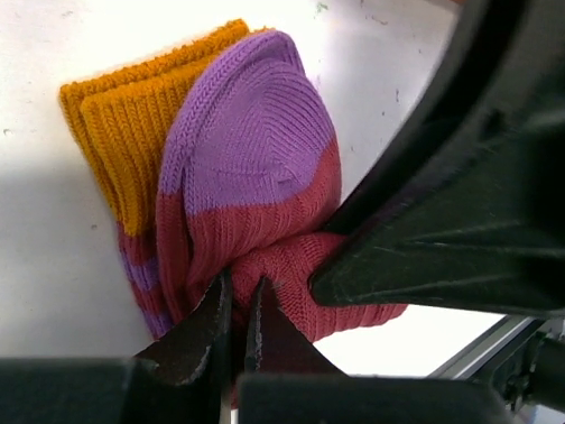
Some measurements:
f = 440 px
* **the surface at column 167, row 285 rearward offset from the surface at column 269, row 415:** 10.0cm
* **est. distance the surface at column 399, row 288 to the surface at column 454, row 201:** 3.6cm
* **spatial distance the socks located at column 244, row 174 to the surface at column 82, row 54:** 5.7cm
